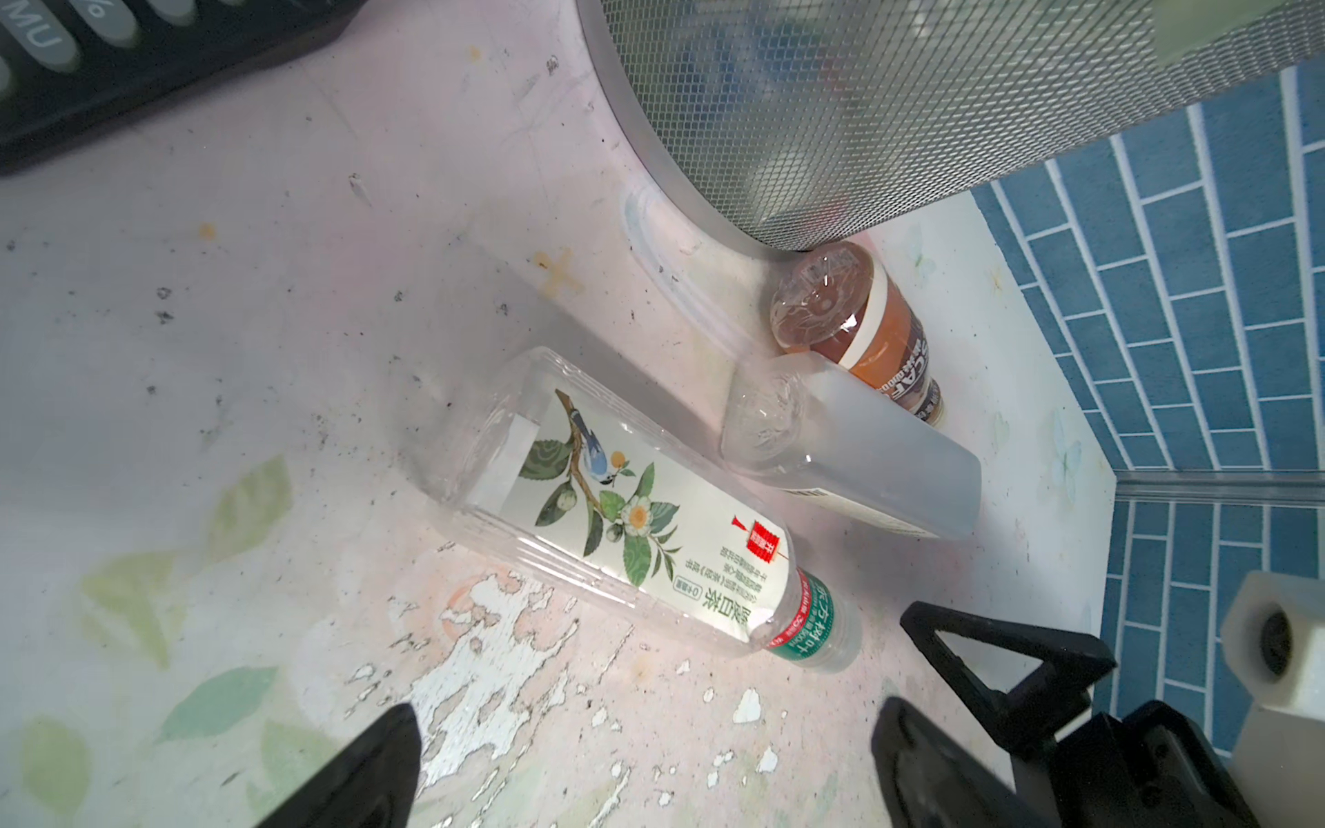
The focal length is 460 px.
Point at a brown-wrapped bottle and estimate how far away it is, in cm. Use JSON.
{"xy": [839, 314], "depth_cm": 22.3}
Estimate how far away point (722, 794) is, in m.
0.25
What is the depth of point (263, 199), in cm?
14.7
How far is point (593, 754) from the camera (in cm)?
20.5
